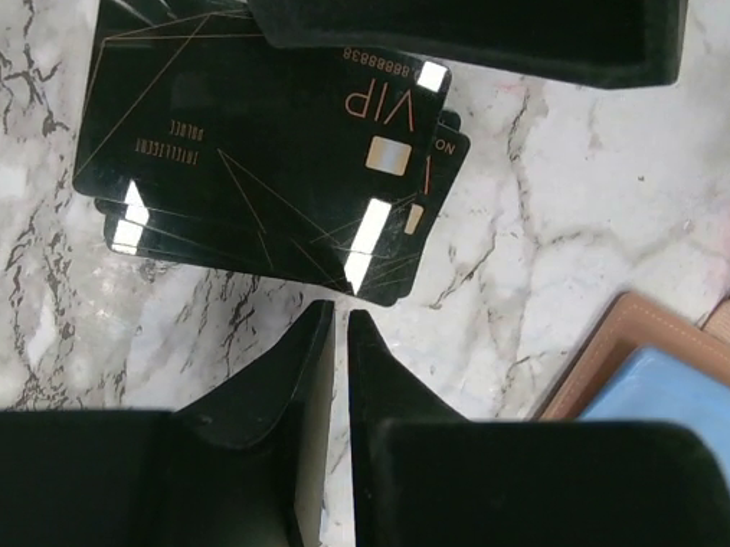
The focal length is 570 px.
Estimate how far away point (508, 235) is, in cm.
17.0
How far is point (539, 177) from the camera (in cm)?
16.6
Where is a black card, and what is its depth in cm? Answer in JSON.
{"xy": [210, 123], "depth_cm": 13.8}
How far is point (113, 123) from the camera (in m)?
0.133
